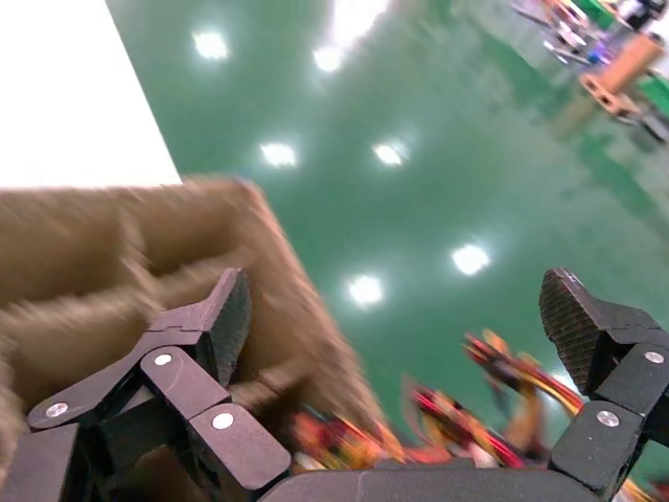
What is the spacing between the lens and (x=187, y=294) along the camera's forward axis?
349 mm

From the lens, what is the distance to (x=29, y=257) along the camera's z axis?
1.115ft

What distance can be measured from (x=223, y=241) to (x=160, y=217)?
0.065 meters

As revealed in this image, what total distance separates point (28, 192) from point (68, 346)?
10.4 cm

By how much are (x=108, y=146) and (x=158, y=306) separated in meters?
0.456

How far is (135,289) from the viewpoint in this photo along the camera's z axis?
1.113 feet

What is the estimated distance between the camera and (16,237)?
1.047 feet

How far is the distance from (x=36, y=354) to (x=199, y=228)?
144mm

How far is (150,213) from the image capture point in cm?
35.5

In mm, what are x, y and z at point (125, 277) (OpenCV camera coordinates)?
(-156, 20, 351)

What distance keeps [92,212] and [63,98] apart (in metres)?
0.468

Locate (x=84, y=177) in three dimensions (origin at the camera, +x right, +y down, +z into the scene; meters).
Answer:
(-0.336, -0.099, 0.634)

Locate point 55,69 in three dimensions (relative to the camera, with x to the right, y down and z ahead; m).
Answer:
(-0.424, -0.277, 0.721)

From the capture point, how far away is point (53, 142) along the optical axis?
2.112 ft

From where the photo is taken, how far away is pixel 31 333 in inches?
11.30

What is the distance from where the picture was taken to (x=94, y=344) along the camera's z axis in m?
0.332

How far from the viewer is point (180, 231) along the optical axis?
38.2cm
